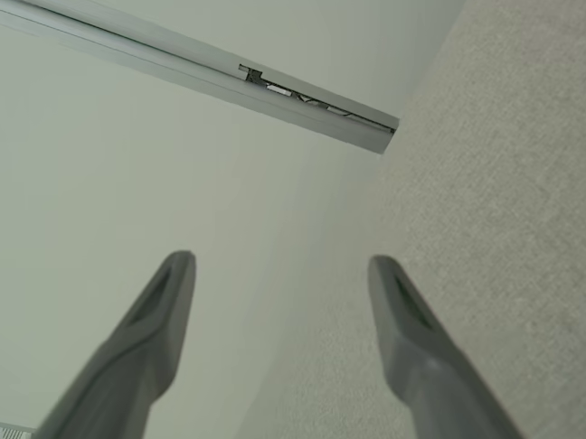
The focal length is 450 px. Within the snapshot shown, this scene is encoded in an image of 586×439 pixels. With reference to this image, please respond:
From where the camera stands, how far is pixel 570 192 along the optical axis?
18.2 centimetres

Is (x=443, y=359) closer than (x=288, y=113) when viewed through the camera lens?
Yes

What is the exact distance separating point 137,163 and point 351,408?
563 millimetres

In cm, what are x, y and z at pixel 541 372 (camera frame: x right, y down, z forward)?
(9.6, 5.9, 16.8)

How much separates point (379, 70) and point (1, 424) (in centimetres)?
117.3

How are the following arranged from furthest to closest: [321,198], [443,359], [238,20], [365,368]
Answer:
[321,198] → [238,20] → [365,368] → [443,359]

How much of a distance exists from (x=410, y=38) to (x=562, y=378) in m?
0.566

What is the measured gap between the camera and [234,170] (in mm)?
731

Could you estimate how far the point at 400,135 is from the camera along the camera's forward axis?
38.6cm

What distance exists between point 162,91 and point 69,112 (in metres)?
0.151

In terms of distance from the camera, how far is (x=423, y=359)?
7.7cm

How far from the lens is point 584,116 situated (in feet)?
0.617

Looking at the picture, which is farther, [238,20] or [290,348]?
[238,20]

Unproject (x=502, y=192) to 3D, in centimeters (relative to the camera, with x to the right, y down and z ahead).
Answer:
(10.4, -1.3, 22.1)

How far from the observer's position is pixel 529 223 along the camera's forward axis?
0.197 meters

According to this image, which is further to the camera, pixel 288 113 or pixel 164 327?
pixel 288 113

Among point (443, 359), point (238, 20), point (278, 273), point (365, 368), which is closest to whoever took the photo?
point (443, 359)

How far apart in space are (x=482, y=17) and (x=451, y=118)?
3.03 inches

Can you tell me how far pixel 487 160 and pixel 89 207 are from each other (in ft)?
2.280

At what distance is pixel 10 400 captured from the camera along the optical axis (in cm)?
104.4

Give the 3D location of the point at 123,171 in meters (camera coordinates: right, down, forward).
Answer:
(-0.279, -0.080, 0.729)

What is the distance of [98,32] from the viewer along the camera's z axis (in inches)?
24.64

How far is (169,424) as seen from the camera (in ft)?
3.629
